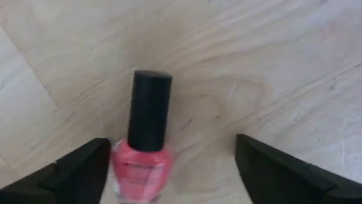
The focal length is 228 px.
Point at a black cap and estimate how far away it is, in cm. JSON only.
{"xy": [150, 111], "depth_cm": 8.4}
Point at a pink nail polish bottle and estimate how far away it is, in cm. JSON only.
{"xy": [142, 174], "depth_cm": 8.9}
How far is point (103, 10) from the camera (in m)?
0.081
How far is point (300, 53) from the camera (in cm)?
8.4
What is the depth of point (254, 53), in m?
0.084
